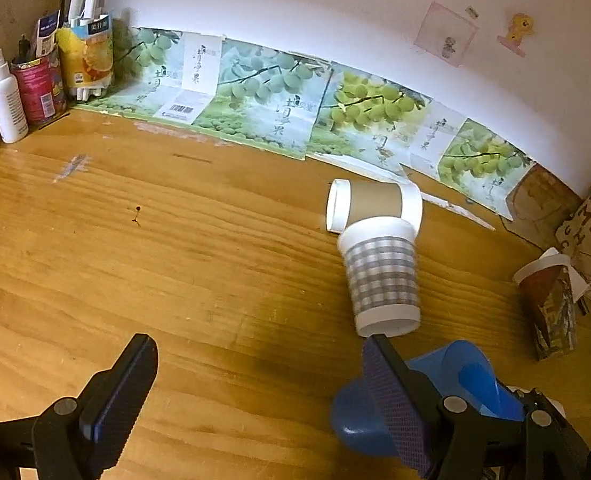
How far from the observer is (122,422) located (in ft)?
0.24

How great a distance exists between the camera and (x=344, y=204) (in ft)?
0.95

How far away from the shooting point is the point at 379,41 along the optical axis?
35.9 cm

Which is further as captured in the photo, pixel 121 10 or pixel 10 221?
pixel 121 10

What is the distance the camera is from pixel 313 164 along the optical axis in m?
0.39

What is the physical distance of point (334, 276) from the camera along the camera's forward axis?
295 mm

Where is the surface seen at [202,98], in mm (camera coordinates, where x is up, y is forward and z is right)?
(208, 433, -131)

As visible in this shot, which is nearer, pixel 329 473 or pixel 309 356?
pixel 329 473

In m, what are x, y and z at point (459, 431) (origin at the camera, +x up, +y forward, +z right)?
(-0.047, 0.065, 0.043)

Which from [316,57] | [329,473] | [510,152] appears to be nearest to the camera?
[329,473]

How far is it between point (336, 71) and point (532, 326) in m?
0.41

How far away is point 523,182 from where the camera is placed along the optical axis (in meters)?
0.46

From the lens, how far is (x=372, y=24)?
343 mm

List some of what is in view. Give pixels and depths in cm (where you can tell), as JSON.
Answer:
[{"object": "brown paper cup", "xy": [374, 206], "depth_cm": 28.7}, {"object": "blue cup", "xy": [459, 376]}, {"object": "printed paper cup", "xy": [550, 302]}, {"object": "spray bottle", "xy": [8, 102], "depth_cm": 25.6}, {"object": "desk", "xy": [96, 270], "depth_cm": 23.3}, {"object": "grey checked paper cup", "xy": [384, 275], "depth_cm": 23.7}]

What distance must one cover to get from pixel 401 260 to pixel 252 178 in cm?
18.3

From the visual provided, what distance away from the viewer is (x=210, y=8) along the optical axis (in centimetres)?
34.6

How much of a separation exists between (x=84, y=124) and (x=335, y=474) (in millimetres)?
469

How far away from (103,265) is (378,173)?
1.120ft
